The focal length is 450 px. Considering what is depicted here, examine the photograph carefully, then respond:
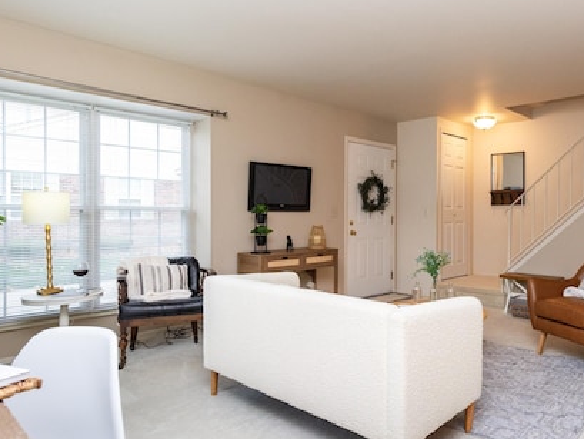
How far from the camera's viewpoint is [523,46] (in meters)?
3.38

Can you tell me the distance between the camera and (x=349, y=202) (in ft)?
18.8

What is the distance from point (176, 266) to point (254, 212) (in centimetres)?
104

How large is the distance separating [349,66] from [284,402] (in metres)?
2.90

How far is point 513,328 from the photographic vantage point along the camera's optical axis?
418cm

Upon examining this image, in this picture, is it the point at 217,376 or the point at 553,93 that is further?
the point at 553,93

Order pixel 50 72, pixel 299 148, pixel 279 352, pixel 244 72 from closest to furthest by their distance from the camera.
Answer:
1. pixel 279 352
2. pixel 50 72
3. pixel 244 72
4. pixel 299 148

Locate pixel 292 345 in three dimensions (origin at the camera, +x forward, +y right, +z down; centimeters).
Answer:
(223, 1, 62)

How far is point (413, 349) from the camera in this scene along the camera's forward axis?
178 centimetres

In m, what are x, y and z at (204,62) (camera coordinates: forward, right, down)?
(4.16, -0.76, -1.40)

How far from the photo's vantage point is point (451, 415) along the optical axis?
2035 mm

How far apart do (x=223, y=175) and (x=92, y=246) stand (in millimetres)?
1308

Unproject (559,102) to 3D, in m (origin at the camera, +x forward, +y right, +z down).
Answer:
(5.62, 3.57, -1.57)

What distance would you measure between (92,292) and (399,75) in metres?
3.20

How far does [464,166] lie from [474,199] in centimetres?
55

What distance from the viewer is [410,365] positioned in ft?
5.83

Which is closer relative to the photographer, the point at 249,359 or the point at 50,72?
the point at 249,359

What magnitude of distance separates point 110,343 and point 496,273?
6122 millimetres

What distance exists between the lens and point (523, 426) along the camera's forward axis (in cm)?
226

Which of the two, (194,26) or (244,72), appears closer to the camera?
(194,26)

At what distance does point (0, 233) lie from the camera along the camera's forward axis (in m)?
3.65

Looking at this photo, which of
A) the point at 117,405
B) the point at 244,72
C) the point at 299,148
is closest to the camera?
the point at 117,405

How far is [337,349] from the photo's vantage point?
6.55 feet
